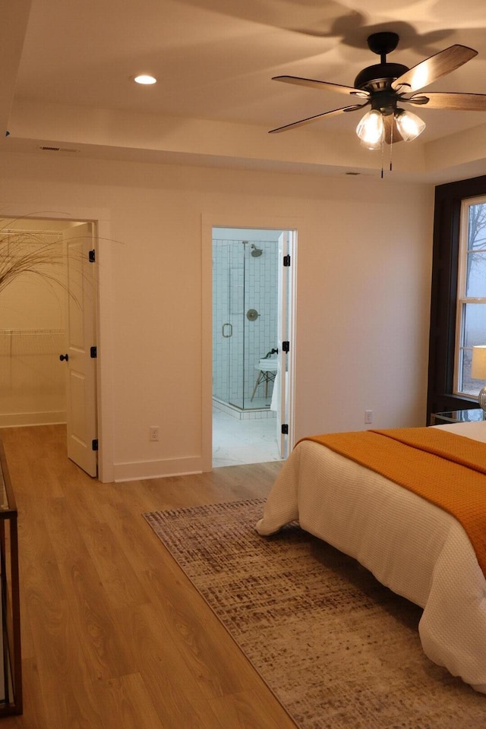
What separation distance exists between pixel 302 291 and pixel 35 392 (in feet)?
11.0

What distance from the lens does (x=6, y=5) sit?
2209 mm

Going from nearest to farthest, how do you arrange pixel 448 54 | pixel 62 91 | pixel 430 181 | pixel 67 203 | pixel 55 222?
pixel 448 54 → pixel 62 91 → pixel 67 203 → pixel 430 181 → pixel 55 222

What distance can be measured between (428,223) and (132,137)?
2867 mm

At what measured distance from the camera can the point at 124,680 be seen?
2471mm

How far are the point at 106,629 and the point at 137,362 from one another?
2.51 m

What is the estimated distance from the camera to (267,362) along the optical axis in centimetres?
813

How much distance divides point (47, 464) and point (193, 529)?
78.8 inches

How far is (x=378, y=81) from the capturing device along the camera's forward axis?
2973mm

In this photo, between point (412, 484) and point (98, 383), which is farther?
point (98, 383)

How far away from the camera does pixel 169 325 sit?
16.8ft

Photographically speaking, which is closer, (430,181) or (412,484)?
(412,484)

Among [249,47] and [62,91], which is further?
[62,91]

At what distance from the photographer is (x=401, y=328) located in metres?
5.91

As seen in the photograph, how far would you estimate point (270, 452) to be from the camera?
19.9 ft

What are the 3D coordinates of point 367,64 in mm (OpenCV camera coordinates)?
(675, -1632, 3506)

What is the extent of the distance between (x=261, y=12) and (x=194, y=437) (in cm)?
329

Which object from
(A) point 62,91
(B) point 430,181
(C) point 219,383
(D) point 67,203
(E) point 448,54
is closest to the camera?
(E) point 448,54

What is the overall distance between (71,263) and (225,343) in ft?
11.2

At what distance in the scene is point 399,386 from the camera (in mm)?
5961

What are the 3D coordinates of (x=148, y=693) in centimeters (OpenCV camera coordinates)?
(-35, 122, 239)

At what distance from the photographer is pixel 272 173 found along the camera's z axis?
5285mm

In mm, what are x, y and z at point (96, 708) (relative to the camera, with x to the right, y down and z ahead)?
(-522, 1227, 2303)
